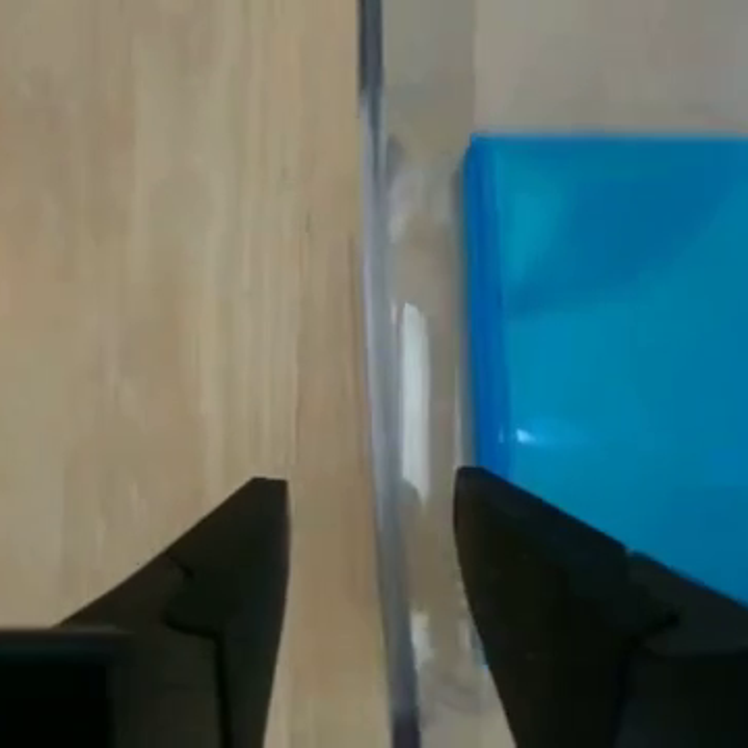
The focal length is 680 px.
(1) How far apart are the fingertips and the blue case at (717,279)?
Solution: 12.3 centimetres
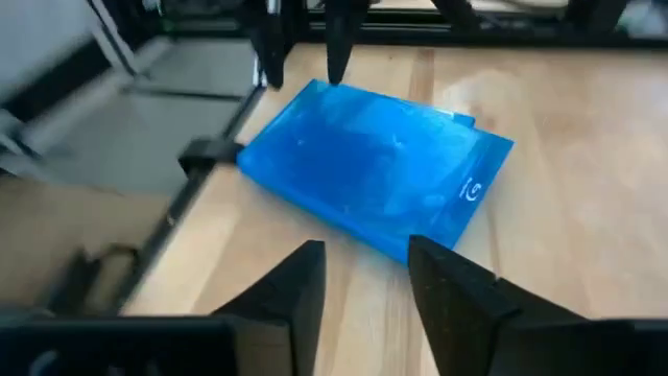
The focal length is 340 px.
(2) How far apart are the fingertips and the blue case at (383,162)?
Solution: 15.8 centimetres
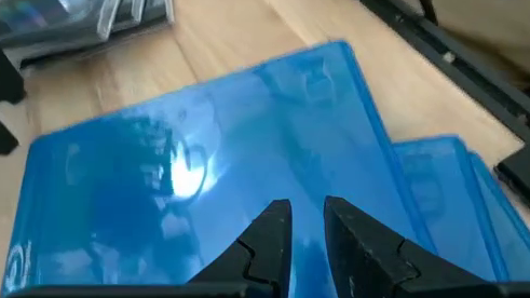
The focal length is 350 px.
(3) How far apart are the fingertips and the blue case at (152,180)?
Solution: 7.0 centimetres
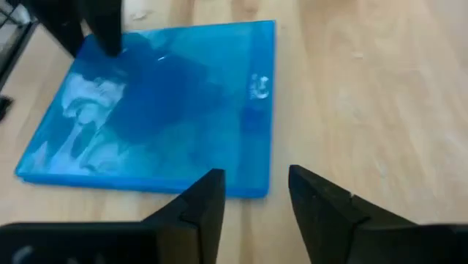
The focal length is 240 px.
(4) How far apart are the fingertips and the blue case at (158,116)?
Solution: 8.6 centimetres
